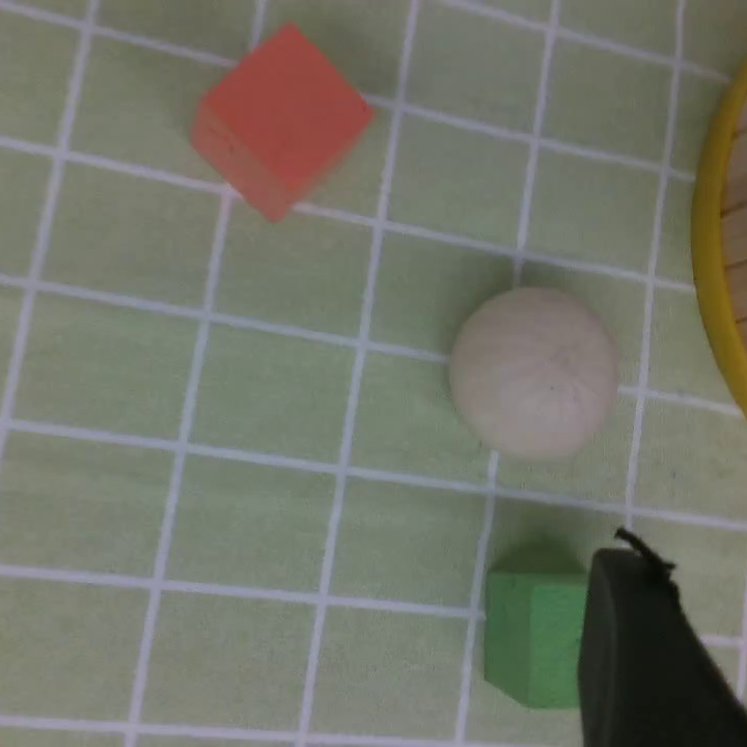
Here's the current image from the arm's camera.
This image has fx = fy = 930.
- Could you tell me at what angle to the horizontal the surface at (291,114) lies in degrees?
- Approx. 2°.
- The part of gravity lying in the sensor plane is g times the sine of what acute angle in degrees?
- Approx. 17°.
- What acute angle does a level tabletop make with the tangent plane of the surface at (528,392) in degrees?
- Approx. 26°.
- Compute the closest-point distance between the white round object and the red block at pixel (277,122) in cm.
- Approx. 6.0 cm.
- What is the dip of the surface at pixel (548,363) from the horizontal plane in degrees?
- Approx. 16°.
